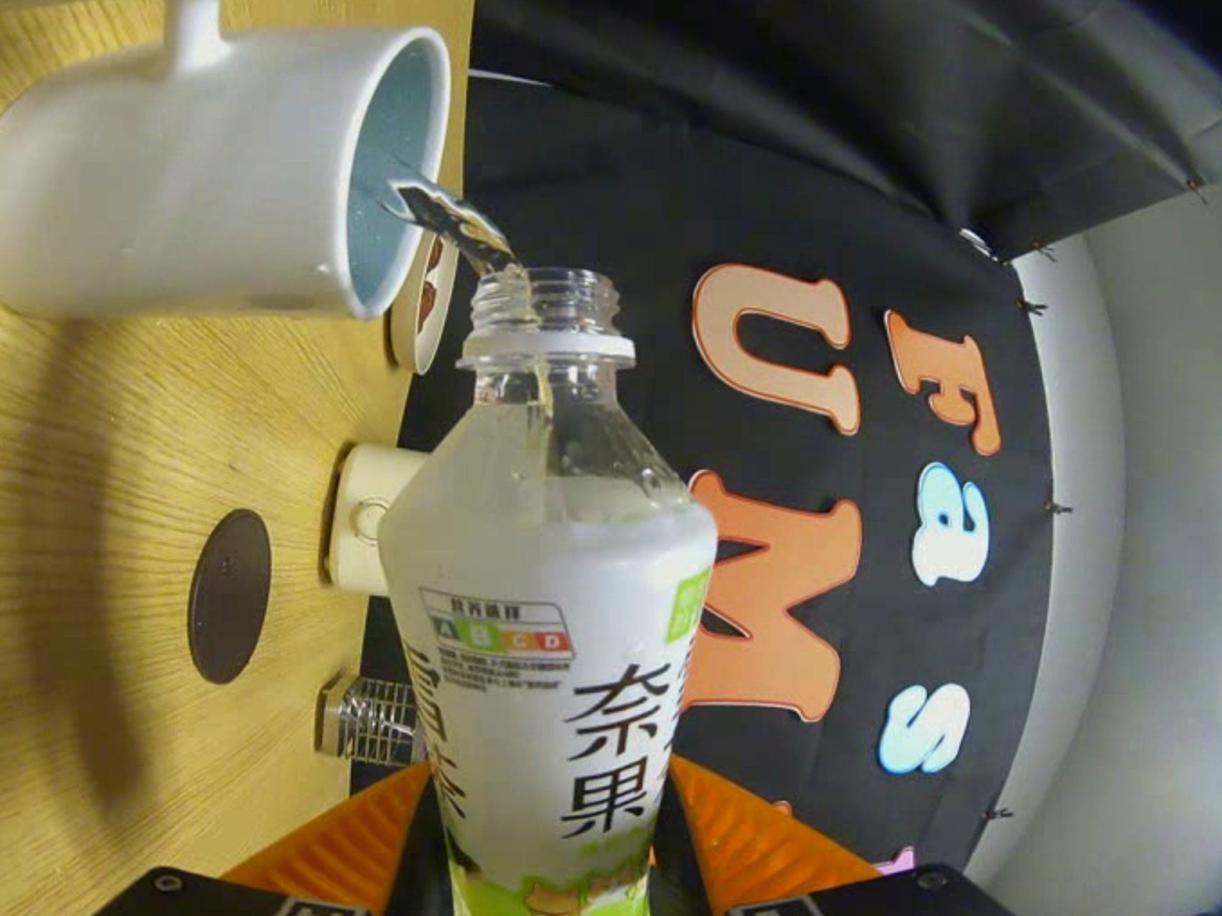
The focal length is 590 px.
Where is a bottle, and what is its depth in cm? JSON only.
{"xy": [544, 531], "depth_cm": 7.9}
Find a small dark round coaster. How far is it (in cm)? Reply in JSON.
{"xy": [231, 567], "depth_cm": 26.7}
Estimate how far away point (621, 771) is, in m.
0.09
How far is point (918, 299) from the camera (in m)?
0.96
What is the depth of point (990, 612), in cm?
89.4
